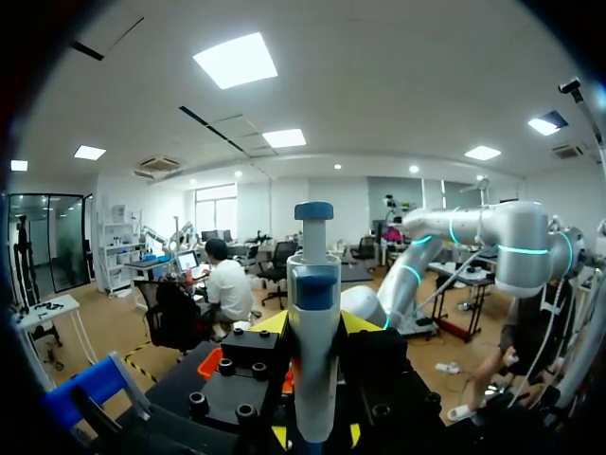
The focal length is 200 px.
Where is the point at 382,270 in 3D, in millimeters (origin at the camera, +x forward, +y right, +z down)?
(4615, 1680, 811)

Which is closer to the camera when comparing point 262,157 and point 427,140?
point 427,140

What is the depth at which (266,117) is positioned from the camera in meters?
2.218

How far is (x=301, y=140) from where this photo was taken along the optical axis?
9.691ft

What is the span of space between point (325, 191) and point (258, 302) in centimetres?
337.2

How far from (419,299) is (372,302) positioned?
10.353ft

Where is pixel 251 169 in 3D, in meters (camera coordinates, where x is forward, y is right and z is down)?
(4.167, -1.360, -1.512)

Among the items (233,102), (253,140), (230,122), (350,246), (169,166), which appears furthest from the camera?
(350,246)

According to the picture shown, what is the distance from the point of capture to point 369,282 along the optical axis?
393.9 centimetres

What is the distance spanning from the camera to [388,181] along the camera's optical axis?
5140 millimetres

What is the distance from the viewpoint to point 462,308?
2254 mm

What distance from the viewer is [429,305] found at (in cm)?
257.9

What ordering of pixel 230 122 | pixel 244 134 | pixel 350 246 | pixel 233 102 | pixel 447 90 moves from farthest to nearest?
1. pixel 350 246
2. pixel 244 134
3. pixel 230 122
4. pixel 233 102
5. pixel 447 90

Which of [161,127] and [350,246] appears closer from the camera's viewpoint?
[161,127]

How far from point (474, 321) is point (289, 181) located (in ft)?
16.620

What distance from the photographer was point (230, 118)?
2.093 metres

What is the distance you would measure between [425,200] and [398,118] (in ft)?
11.973

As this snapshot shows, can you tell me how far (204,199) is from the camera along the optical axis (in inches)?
210.76

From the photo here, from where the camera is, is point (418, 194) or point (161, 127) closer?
point (161, 127)

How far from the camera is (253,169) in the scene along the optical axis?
4173mm

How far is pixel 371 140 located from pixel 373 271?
2938 millimetres

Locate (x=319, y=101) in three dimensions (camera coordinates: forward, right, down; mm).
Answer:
(1928, 82, -1546)

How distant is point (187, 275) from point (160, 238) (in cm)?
105.2
